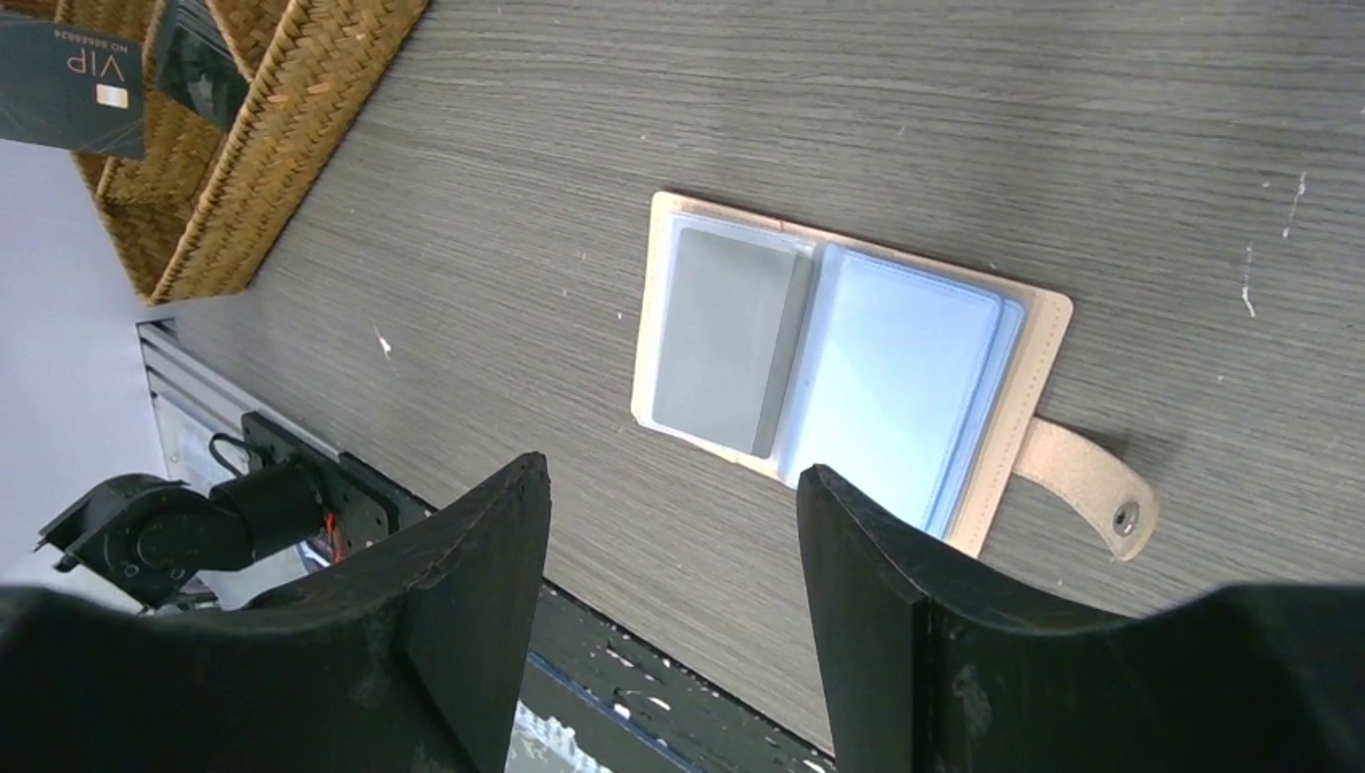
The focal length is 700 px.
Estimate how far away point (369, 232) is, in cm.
41.4
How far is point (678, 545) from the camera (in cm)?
33.9
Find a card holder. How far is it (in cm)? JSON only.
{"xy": [916, 419], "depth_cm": 24.3}
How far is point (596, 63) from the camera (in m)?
0.29
